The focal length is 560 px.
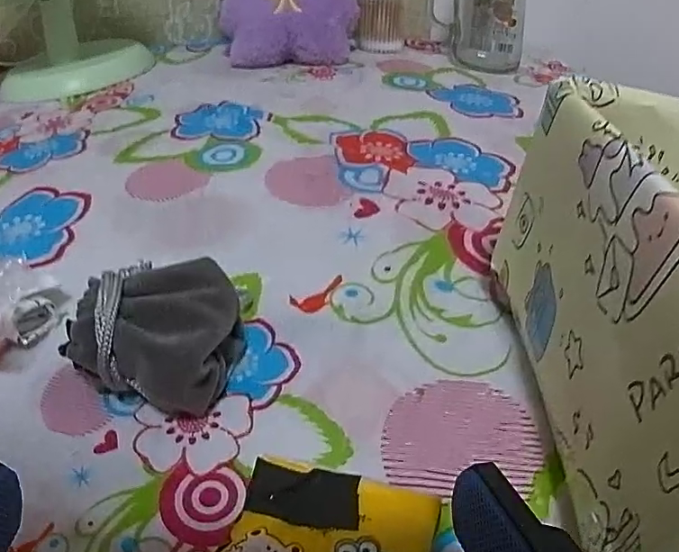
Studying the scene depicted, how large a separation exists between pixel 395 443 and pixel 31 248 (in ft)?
0.697

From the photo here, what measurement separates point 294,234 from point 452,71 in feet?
1.152

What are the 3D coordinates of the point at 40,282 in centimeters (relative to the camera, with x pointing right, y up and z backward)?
(-12.4, -0.1, -20.8)

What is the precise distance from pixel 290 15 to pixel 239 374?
416 mm

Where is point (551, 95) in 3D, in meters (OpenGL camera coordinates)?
(0.076, 0.063, -0.178)

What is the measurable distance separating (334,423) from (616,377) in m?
0.094

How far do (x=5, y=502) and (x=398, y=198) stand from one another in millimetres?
257

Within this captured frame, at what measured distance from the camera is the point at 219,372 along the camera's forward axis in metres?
0.178

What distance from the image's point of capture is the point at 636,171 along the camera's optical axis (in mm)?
127

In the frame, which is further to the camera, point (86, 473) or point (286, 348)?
point (286, 348)

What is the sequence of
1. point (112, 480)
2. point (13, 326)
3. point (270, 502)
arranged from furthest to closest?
1. point (13, 326)
2. point (112, 480)
3. point (270, 502)

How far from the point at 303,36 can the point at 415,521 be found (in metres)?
0.483

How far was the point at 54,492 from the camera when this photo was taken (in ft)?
0.495

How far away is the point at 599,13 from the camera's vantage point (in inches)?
25.24

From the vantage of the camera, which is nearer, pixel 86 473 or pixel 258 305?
pixel 86 473

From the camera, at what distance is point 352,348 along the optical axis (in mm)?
213

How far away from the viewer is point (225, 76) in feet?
1.631

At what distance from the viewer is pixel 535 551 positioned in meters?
0.081

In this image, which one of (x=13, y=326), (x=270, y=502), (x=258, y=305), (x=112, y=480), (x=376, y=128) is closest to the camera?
(x=270, y=502)

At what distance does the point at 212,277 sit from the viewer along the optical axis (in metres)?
0.192

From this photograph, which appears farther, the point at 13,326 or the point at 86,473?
the point at 13,326

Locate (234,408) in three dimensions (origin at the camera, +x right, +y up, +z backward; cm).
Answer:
(-3.6, -4.6, -18.6)

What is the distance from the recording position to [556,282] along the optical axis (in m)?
0.176
